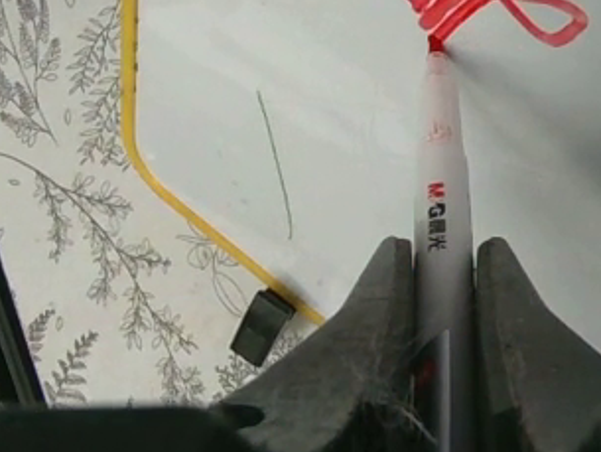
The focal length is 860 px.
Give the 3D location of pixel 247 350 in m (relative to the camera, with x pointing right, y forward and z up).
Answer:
(-0.016, 0.299, -0.041)

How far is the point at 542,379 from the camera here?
0.083 metres

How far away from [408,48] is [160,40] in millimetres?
93

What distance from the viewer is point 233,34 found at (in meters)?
0.230

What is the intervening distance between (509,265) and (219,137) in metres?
0.156

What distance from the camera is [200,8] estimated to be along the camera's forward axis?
23.3 centimetres

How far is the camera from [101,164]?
34.6 cm

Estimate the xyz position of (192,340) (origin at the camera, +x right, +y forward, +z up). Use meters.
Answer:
(-0.039, 0.336, -0.042)

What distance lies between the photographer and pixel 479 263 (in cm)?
12.5

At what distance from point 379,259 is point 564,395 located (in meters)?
0.053

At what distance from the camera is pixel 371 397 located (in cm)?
8.1

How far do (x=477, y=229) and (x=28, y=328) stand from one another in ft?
0.693

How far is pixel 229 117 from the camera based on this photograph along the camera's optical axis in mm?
256

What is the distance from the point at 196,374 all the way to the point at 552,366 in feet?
0.853

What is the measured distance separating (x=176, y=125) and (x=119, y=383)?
4.56 inches

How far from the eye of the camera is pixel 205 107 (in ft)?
0.854

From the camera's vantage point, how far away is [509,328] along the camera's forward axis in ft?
0.320

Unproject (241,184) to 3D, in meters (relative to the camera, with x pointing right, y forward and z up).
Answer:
(-0.017, 0.274, 0.013)
